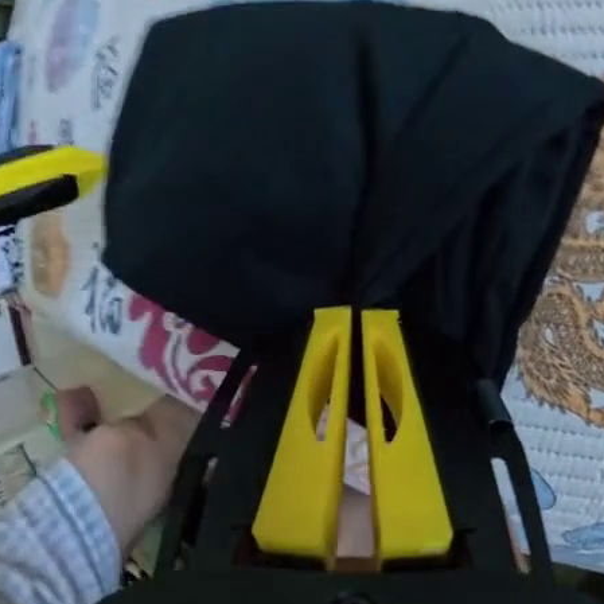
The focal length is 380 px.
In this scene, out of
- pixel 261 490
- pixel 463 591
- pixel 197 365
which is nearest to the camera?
pixel 463 591

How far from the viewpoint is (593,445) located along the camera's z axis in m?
0.14

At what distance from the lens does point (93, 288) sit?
0.41 meters

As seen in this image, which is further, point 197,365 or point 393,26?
point 197,365

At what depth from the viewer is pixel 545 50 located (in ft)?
0.40

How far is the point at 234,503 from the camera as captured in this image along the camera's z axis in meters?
0.07

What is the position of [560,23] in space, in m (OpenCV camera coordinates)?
(0.106, -0.126, 0.114)

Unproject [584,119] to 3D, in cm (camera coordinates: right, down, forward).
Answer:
(11.0, -7.6, 11.4)

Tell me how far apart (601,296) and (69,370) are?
2660mm

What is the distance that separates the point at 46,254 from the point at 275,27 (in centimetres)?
50.9

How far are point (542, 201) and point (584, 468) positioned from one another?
0.447 ft

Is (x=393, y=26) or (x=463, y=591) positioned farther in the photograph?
(x=393, y=26)

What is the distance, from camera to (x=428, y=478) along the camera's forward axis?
0.07 metres

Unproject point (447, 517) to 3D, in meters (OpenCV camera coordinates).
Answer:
(0.025, 0.039, 0.057)

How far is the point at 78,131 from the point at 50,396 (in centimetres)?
187.3

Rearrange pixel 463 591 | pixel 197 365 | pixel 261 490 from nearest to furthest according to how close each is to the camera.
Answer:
pixel 463 591
pixel 261 490
pixel 197 365

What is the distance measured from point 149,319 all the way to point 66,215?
23.5 centimetres

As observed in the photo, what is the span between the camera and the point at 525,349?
0.508 ft

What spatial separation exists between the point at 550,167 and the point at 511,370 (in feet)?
0.31

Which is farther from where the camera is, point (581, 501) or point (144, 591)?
point (581, 501)

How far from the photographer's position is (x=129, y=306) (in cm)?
35.7

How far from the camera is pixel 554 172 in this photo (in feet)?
0.41

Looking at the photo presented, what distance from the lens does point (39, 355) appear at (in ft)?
8.60
